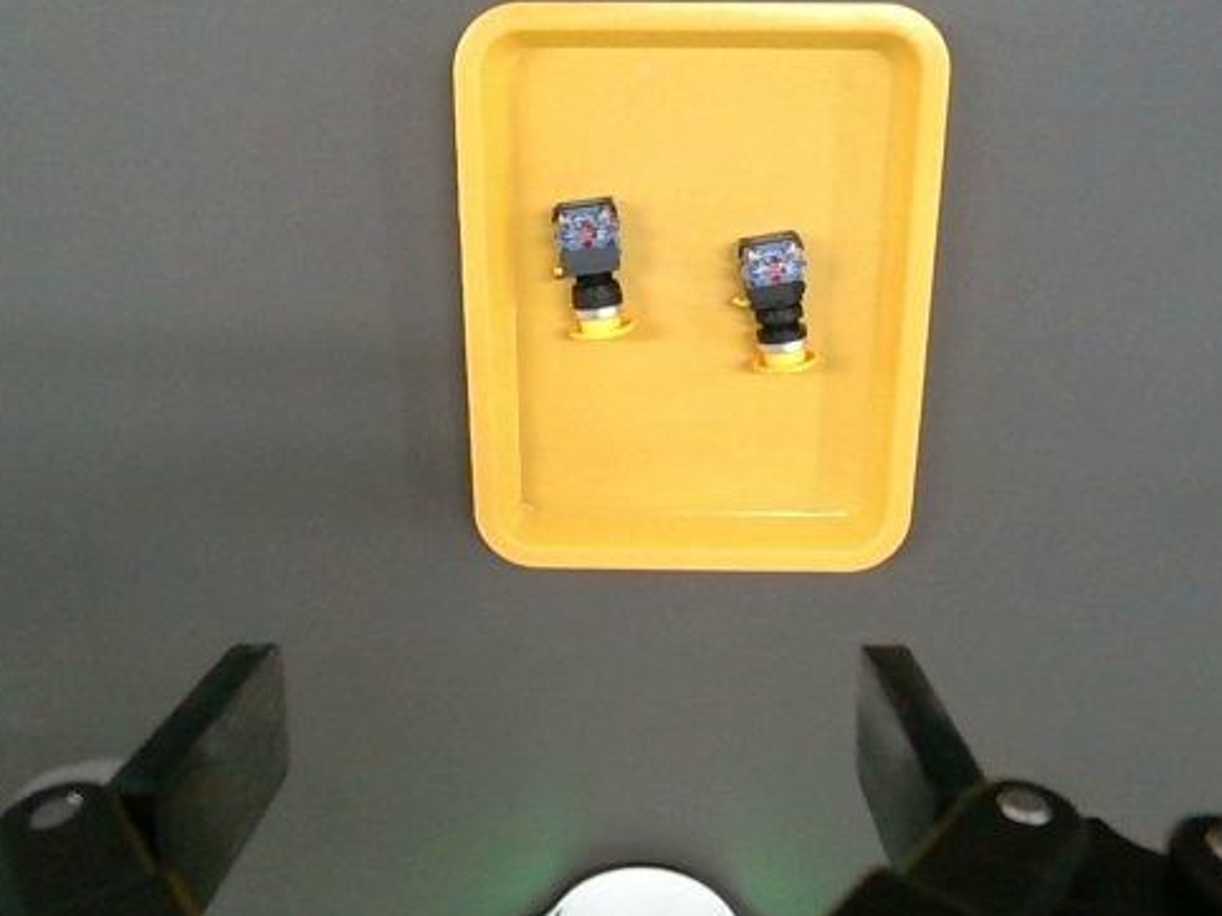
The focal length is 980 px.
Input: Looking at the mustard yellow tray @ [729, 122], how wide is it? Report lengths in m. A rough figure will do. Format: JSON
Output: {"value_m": 0.26}
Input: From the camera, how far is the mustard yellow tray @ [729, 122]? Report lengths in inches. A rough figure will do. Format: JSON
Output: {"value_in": 22}
